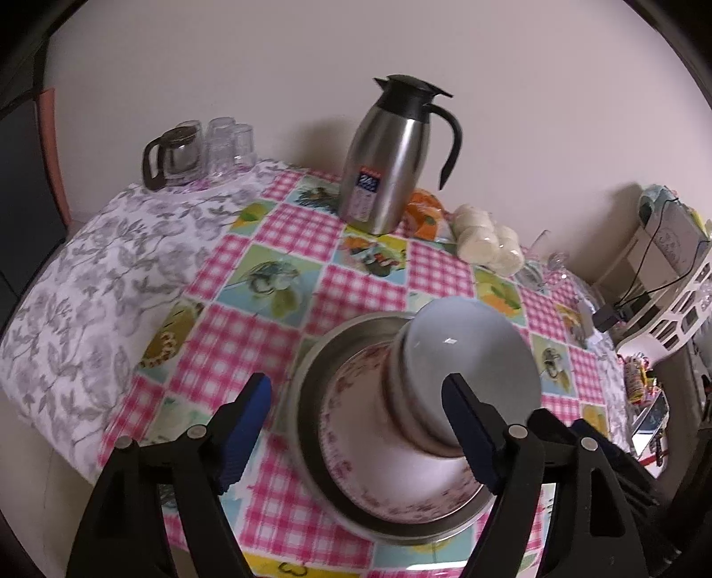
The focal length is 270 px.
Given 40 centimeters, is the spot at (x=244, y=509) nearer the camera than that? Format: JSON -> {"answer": true}
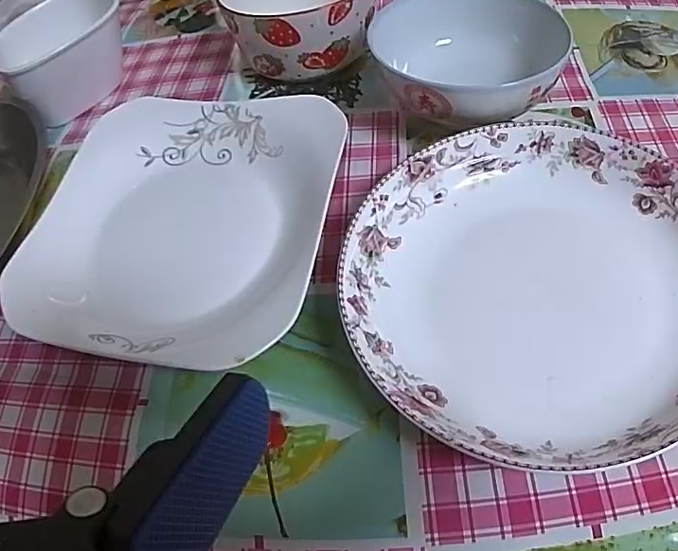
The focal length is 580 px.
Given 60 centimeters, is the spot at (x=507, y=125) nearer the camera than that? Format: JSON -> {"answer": true}
